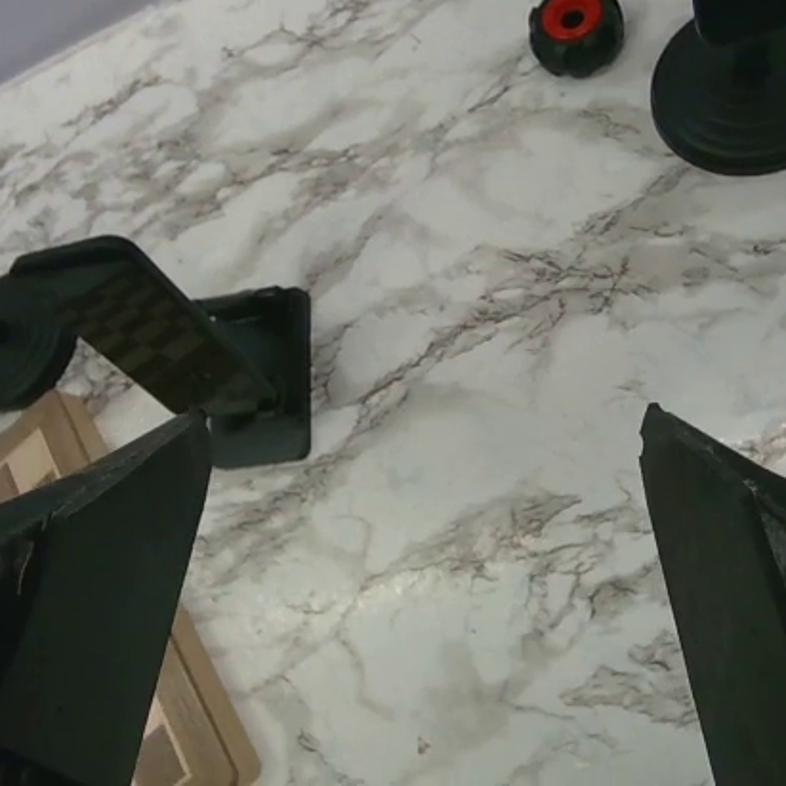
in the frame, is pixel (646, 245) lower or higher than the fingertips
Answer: Higher
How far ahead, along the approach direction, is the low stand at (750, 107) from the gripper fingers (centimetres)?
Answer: Roughly 28.4 centimetres
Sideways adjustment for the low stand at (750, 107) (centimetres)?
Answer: Right by 17.5 centimetres
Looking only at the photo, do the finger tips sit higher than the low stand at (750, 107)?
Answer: No
